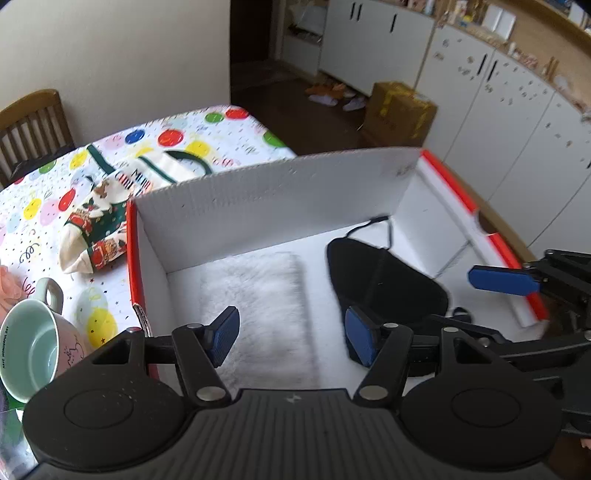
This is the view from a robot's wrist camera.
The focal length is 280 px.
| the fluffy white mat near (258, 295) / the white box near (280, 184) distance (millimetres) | 92 |
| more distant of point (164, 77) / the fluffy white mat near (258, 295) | point (164, 77) |
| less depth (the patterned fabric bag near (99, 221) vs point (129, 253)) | point (129, 253) |
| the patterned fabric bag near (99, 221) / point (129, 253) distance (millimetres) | 164 |
